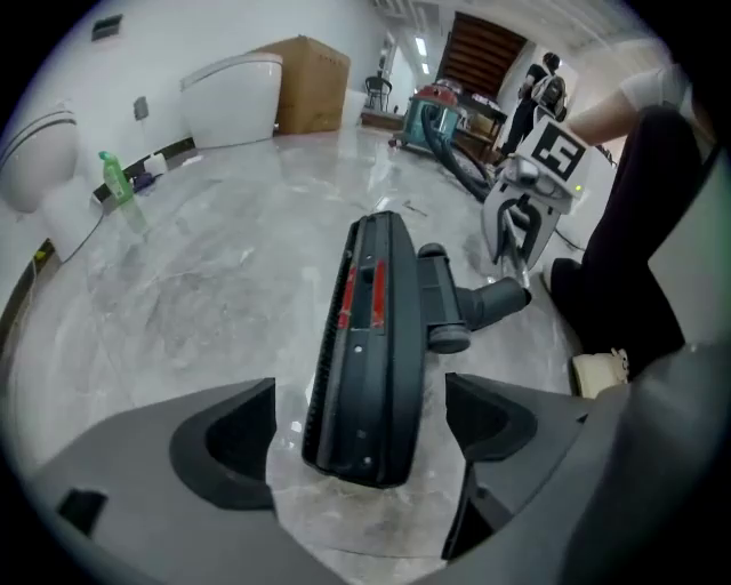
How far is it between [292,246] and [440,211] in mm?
329

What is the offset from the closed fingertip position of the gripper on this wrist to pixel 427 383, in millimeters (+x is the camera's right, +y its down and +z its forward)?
(50, 27, 32)

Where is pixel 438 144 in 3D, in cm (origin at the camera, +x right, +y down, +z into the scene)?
(29.3, -59.2, 52.4)

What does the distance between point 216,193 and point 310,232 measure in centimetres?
28.7

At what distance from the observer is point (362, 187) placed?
361 mm

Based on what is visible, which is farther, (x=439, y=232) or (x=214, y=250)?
(x=439, y=232)

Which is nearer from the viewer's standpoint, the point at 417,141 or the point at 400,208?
the point at 400,208

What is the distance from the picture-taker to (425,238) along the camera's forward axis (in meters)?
0.276

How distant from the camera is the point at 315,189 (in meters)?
0.326

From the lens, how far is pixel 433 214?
0.341 meters

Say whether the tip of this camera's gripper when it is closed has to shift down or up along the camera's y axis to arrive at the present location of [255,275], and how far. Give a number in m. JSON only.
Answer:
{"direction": "up", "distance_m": 0.075}

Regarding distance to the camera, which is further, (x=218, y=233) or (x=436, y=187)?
(x=436, y=187)

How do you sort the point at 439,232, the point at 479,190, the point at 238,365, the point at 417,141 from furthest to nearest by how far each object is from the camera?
1. the point at 417,141
2. the point at 479,190
3. the point at 439,232
4. the point at 238,365

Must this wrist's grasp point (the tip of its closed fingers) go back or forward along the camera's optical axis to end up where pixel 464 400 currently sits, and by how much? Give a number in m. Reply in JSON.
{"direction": "back", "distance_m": 0.039}

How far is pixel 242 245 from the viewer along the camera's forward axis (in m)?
0.203

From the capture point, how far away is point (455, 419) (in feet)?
0.243

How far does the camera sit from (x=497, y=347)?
0.173 meters

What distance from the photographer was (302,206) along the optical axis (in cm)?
27.7

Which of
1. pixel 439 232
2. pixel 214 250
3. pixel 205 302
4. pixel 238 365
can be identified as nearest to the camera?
pixel 238 365

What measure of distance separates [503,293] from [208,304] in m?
0.313

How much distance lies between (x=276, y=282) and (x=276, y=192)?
9.60 inches

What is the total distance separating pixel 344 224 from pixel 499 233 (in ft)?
0.746

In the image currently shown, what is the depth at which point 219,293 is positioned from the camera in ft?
0.518

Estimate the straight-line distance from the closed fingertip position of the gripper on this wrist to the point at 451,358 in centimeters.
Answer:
9.6

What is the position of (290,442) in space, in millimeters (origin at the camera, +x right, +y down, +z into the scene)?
(-54, 110, 99)

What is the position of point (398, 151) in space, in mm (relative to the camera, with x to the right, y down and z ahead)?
(188, -783, 777)

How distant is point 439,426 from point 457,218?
0.401 m
